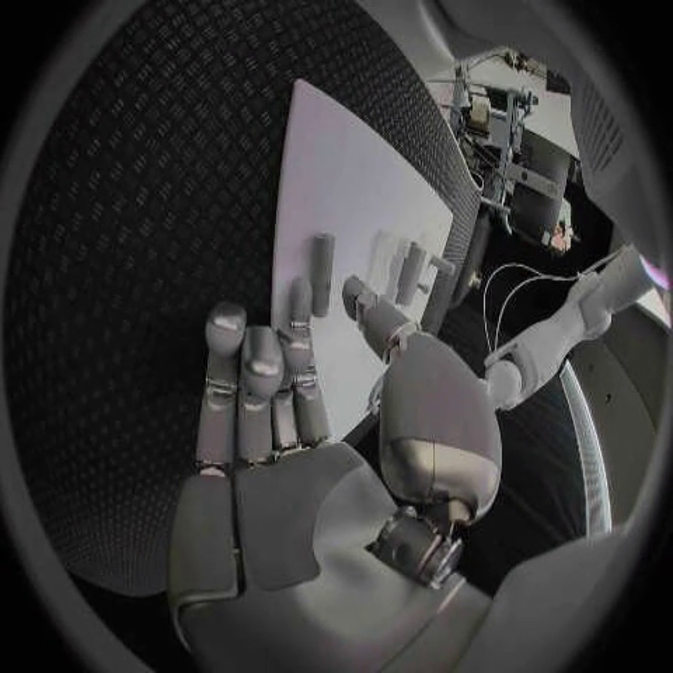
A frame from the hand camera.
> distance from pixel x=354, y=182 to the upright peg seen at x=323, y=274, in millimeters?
That's roughly 67 mm.
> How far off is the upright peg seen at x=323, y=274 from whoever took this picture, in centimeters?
12.6 cm, roughly.
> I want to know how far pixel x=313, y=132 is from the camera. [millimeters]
I'd estimate 91 mm.
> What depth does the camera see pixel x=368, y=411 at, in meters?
Estimated at 0.407 m.
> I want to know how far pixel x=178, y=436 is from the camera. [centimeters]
11.0 cm, roughly.
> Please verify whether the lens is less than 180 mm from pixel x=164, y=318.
yes
